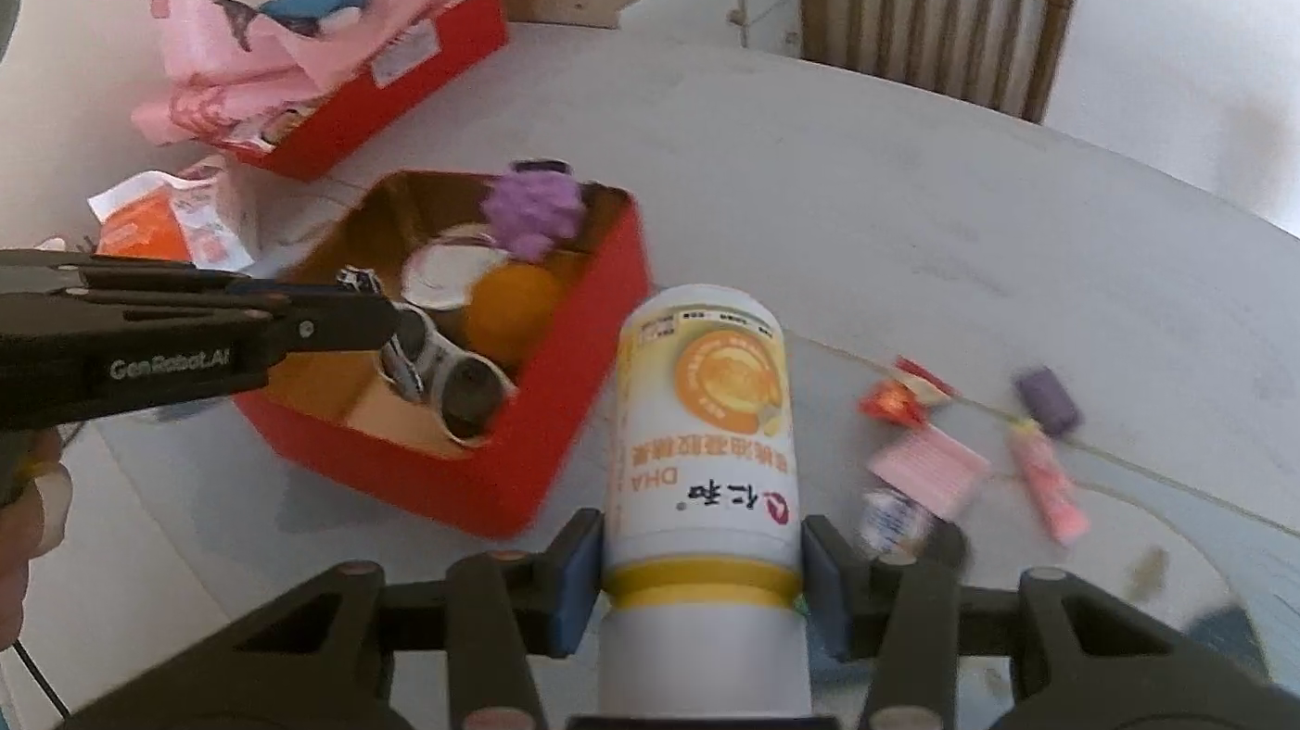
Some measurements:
**If the purple block at (1050, 397) should be pushed away from the purple plush, do the fingers go on its left or right side in the camera image?
(A) left
(B) right**
A

**If you faced the camera, which of your ears, left or right, would be farther from the red snack packet at (901, 393)?
(A) right
(B) left**
A

**If the round dish at (447, 272) must leave the photo by the nearest side, which way does it travel, left or right?
(A) left
(B) right**
A

**If a lamp at the camera lit two equally pale objects, which would get less light, the white-and-yellow bottle at (702, 421) or the purple plush?
(A) the purple plush
(B) the white-and-yellow bottle**
A

**If someone accidentally deleted half the image and the pink tube survived, which half went, left or right?
(A) right
(B) left**
B

**Would the claim 'the pink tube sits to the left of the purple plush from the camera's view' be a mistake?
(A) no
(B) yes**
B

